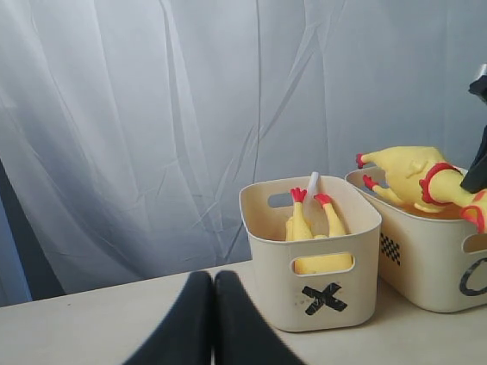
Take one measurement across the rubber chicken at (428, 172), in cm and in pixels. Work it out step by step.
Actual size: about 8.2 cm
Endpoints: (417, 208), (436, 149)
Size in pixels = sqrt((436 - 417)^2 + (208 - 149)^2) = 62 px
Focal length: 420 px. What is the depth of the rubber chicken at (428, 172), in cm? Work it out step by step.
Depth = focal length * actual size / size in pixels = 420 * 8.2 / 62 = 55.5 cm
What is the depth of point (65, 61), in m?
0.799
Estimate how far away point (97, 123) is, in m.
0.841
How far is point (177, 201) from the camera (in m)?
0.905
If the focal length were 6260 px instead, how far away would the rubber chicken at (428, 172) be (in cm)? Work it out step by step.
Depth = focal length * actual size / size in pixels = 6260 * 8.2 / 62 = 827.9 cm
